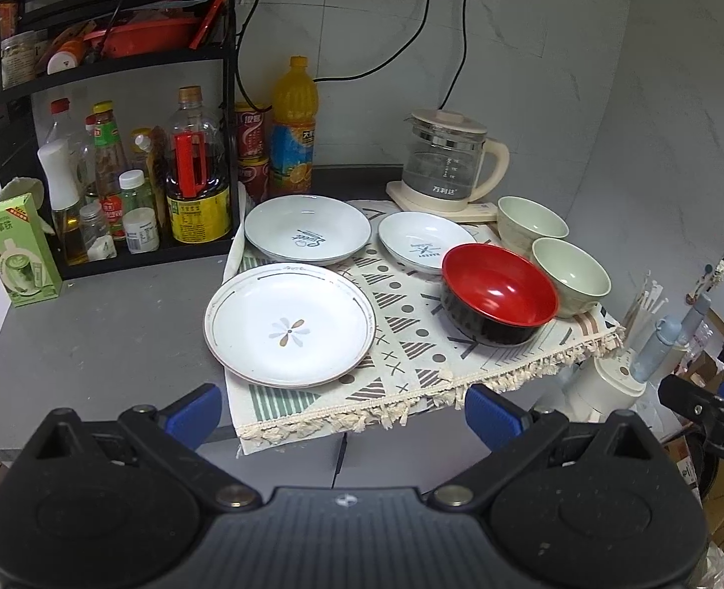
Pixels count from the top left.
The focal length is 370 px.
<question>What's the as-the-crow-flies distance from the red-and-black bowl @ (499, 299) to the deeper white plate @ (308, 229), in centimetres? Just the number.</question>
<answer>32.8</answer>
<question>For my depth test, please say which of the red-and-black bowl @ (499, 299) and the deeper white plate @ (308, 229) is the farther object.</question>
<answer>deeper white plate</answer>
<question>what depth is the small white dish @ (426, 241) at
Answer in centimetres. Just the number.</question>
<answer>63.5</answer>
<question>Tell me how far into the scene the patterned cloth @ (399, 335) sits, measured from the camera. Answer in centimetres. Just the number.</question>
<answer>46.3</answer>
<question>Could you figure out which of the spot at pixel (516, 25) and the flower plate @ (290, 324) is farther away?</question>
<answer>spot at pixel (516, 25)</answer>
<question>quick check: the spot at pixel (480, 257) or the spot at pixel (238, 374) closer to cam?</question>
<answer>spot at pixel (238, 374)</answer>
